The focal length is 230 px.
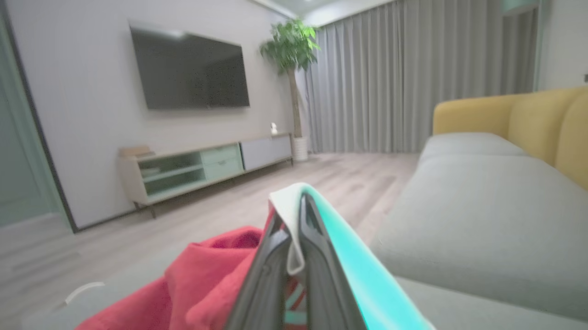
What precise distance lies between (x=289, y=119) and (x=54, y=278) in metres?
3.174

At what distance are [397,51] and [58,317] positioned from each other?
3.919m

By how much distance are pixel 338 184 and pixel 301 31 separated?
2.250 meters

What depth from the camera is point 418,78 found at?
306.2 cm

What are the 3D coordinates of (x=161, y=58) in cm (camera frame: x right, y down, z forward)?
(-117.1, -111.1, 196.5)

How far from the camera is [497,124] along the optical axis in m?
2.043

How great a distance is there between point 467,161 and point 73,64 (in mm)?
2575

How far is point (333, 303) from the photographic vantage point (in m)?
0.056

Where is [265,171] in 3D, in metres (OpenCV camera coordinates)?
(-0.399, -0.164, 3.117)

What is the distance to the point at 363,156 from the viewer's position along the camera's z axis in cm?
338.0

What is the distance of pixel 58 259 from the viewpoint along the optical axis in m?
1.306

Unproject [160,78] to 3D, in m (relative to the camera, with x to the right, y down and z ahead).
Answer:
(-1.184, -0.937, 1.975)

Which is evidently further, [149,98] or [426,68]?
[426,68]

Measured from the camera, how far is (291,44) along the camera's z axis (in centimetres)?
300.6

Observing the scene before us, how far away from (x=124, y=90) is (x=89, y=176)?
0.743 meters

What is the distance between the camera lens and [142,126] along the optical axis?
196.2 cm

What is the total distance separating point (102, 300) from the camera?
1.285ft

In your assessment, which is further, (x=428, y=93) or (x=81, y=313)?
(x=428, y=93)

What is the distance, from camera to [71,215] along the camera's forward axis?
5.345 ft

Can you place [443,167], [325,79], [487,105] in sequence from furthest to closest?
1. [325,79]
2. [487,105]
3. [443,167]

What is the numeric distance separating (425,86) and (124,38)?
341.9cm

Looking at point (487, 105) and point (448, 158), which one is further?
point (487, 105)

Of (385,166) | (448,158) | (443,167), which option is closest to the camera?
(443,167)
